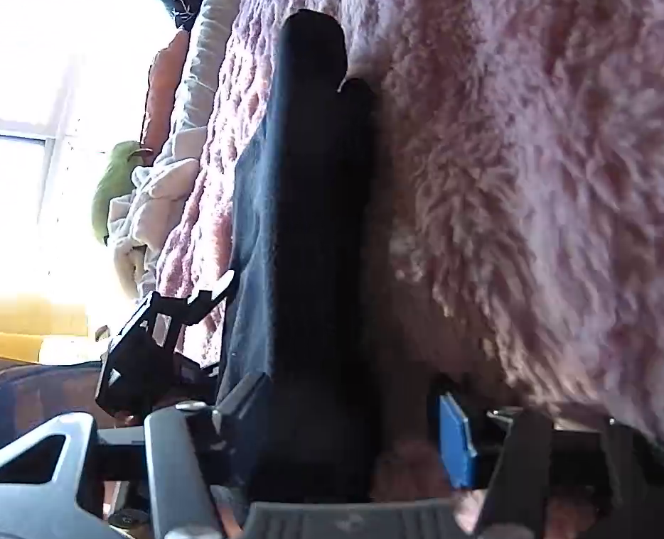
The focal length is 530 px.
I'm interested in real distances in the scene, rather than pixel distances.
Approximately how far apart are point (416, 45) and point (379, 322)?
97 mm

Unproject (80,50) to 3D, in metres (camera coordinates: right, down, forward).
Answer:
(-1.081, -0.921, 1.956)

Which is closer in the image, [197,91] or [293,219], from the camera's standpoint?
[293,219]

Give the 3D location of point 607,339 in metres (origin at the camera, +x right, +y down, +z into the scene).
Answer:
(0.054, 0.014, 0.094)

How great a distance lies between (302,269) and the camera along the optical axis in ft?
0.581

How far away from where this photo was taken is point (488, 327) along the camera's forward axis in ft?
0.437

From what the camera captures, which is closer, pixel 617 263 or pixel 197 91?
pixel 617 263

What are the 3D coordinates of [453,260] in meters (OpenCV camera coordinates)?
(0.033, -0.003, 0.145)

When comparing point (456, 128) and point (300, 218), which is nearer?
point (456, 128)

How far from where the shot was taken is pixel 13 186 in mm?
1876

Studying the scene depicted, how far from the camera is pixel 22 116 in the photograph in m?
1.871

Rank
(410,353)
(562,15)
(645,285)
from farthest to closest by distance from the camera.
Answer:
(410,353), (562,15), (645,285)

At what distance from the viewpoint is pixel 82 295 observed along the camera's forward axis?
136.1 centimetres

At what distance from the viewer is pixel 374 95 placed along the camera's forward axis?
201 millimetres

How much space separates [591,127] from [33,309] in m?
1.479

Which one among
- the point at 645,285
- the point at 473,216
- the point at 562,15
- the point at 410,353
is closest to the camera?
the point at 645,285

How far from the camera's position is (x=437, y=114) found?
156 mm

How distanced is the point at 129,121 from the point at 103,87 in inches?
7.66

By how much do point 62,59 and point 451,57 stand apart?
2285mm

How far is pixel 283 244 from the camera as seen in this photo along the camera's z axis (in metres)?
0.177

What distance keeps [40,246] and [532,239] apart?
2.146 m

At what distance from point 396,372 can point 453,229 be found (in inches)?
2.28

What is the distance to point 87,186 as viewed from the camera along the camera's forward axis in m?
1.993
